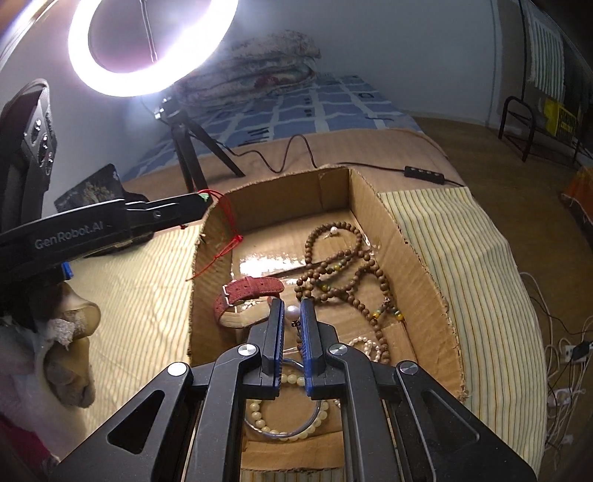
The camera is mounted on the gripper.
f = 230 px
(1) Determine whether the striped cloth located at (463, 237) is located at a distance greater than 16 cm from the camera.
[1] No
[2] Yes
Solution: 2
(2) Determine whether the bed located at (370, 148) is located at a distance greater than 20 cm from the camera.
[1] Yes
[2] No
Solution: 1
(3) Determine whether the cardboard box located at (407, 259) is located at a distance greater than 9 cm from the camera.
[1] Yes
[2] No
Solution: 1
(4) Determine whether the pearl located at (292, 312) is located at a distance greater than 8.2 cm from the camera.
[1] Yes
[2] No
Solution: 1
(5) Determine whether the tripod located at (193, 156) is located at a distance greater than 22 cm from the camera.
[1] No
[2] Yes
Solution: 2
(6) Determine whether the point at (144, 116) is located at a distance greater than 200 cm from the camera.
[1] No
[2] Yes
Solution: 1
